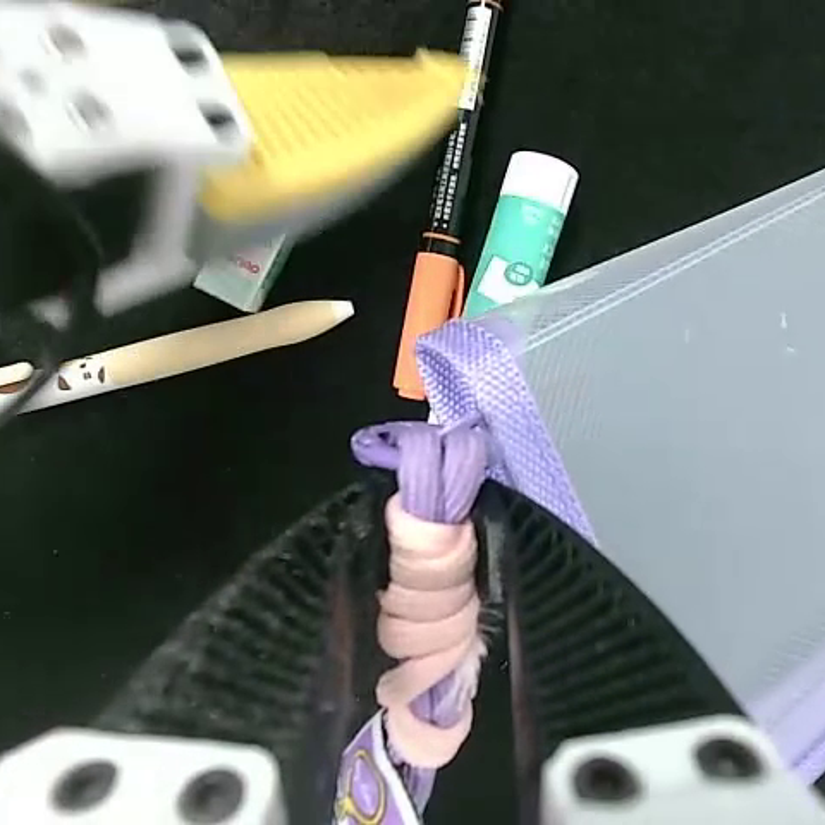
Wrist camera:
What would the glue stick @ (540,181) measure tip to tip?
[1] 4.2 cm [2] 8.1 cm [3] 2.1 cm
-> 1
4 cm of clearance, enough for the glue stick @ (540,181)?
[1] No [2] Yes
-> 2
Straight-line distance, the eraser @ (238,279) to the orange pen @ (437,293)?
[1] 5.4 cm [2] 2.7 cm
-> 1
